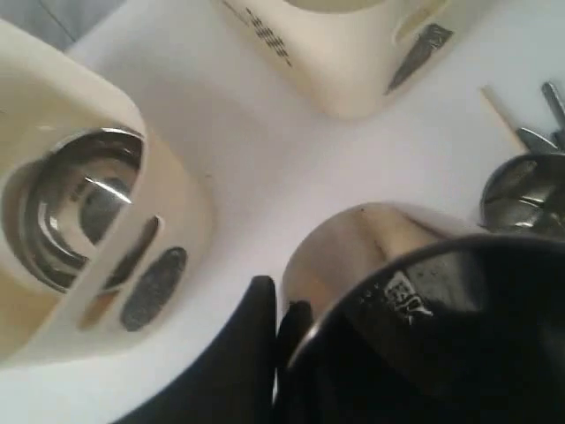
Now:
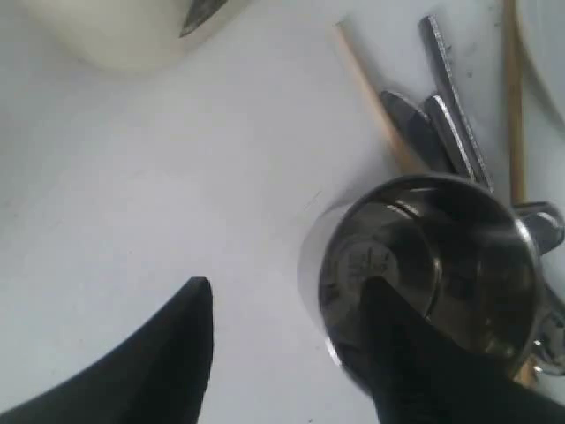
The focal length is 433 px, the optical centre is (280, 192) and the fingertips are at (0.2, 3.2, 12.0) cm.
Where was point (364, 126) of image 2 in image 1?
[503, 149]
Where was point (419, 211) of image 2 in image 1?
[544, 199]
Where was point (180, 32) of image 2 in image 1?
[383, 92]
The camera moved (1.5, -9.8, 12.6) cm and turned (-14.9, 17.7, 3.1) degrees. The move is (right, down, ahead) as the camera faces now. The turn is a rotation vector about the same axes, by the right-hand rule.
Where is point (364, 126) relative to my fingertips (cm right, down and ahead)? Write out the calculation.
Match in image 1: (503, 149)
Lens distortion: small
Without the rotation = (503, 149) rotated by (14.9, -17.7, -3.1) degrees = (355, 31)
Parallax in y = 31 - 126 = -95 px
Pixels from centre = 31 - 192 = -161 px
Depth = (focal length * move down - pixels from centre * move ahead) / parallax = (433 * (-9.8) - (-161) * 12.6) / (-95) = (-4243.4 - (-2028.6)) / (-95) = -2214.8 / (-95) = 23.3 cm
Right of the camera = (x - centre x) * depth / focal length = (364 - 280) * 23.3 / 433 = 4.5 cm
Down from the camera = (y - centre y) * depth / focal length = (126 - 192) * 23.3 / 433 = -3.6 cm
From the fingertips = (right, down, depth) - fingertips = (4.5, -3.6, 23.3) - (0.2, 3.2, 12.0) = (4.3, -6.8, 11.3) cm
Between the fingers? no
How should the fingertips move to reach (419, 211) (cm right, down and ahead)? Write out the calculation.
Match in image 1: (544, 199)
Lens distortion: small
Without the rotation = (544, 199) rotated by (14.9, -17.7, -3.1) degrees = (387, 80)
Parallax in y = 80 - 211 = -131 px
Pixels from centre = 80 - 192 = -112 px
Depth = (focal length * move down - pixels from centre * move ahead) / parallax = (433 * (-9.8) - (-112) * 12.6) / (-131) = (-4243.4 - (-1411.2)) / (-131) = -2832.2 / (-131) = 21.6 cm
Right of the camera = (x - centre x) * depth / focal length = (419 - 280) * 21.6 / 433 = 6.9 cm
Down from the camera = (y - centre y) * depth / focal length = (211 - 192) * 21.6 / 433 = 0.9 cm
From the fingertips = (right, down, depth) - fingertips = (6.9, 0.9, 21.6) - (0.2, 3.2, 12.0) = (6.7, -2.3, 9.6) cm
Between the fingers? no
